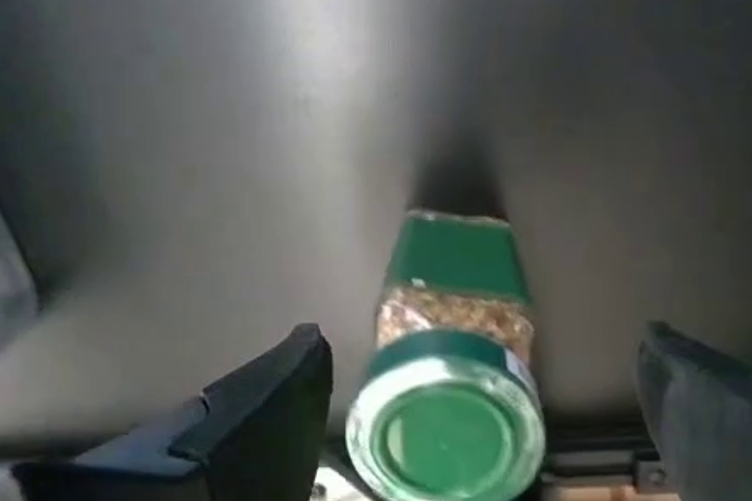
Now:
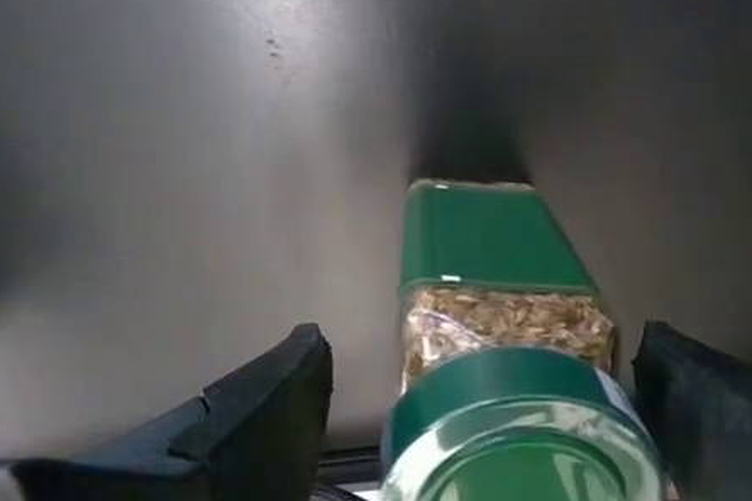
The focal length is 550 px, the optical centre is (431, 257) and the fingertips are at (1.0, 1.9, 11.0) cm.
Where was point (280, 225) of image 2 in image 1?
[299, 240]
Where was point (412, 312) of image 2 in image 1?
[386, 303]
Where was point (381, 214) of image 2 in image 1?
[382, 235]
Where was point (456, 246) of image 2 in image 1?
[428, 259]
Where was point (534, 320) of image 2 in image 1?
[473, 317]
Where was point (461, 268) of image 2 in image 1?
[427, 275]
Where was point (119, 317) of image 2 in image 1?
[164, 308]
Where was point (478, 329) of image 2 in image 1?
[431, 319]
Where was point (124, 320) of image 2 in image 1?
[168, 311]
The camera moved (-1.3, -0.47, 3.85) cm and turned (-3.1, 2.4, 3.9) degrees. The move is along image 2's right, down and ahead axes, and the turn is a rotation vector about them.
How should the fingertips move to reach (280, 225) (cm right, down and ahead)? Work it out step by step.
Same point in image 1: (299, 240)
Lens distortion: small
Without the rotation = (299, 240) rotated by (3.1, -2.4, -3.9) degrees = (272, 220)
Parallax in x = 272 - 280 = -8 px, too small to triangulate
Depth ~ 17.6 cm
Right of the camera = (x - centre x) * depth / focal length = (280 - 431) * 17.6 / 550 = -4.8 cm
Down from the camera = (y - centre y) * depth / focal length = (225 - 257) * 17.6 / 550 = -1.0 cm
Offset = (right, down, depth) - fingertips = (-4.8, -1.0, 17.6) - (1.0, 1.9, 11.0) = (-5.8, -2.9, 6.6) cm
Would the fingertips close on that exact spot? no
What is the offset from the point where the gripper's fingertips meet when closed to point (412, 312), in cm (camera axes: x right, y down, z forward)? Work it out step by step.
Same point in image 1: (386, 303)
Lens distortion: small
Without the rotation = (386, 303) rotated by (3.1, -2.4, -3.9) degrees = (365, 277)
Parallax in x = 365 - 412 = -47 px
Pixels from centre = 365 - 431 = -66 px
Depth = (focal length * move right - pixels from centre * move ahead) / parallax = (550 * (-1.3) - (-66) * 3.85) / (-47) = (-715 - (-254.1)) / (-47) = -460.9 / (-47) = 9.8 cm
Right of the camera = (x - centre x) * depth / focal length = (412 - 431) * 9.8 / 550 = -0.3 cm
Down from the camera = (y - centre y) * depth / focal length = (312 - 257) * 9.8 / 550 = 1.0 cm
Offset = (right, down, depth) - fingertips = (-0.3, 1.0, 9.8) - (1.0, 1.9, 11.0) = (-1.3, -0.9, -1.2) cm
Would the fingertips close on that exact spot? maybe
